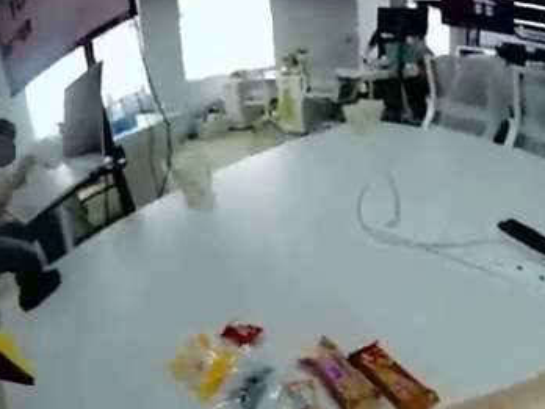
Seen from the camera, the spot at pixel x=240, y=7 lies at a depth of 4.7 m.
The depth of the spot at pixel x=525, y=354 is 0.2 m.
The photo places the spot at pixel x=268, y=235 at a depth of 0.5 m.
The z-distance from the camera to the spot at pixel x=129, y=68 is 4.2 m.
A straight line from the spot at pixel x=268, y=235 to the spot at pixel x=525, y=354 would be 0.4 m long.
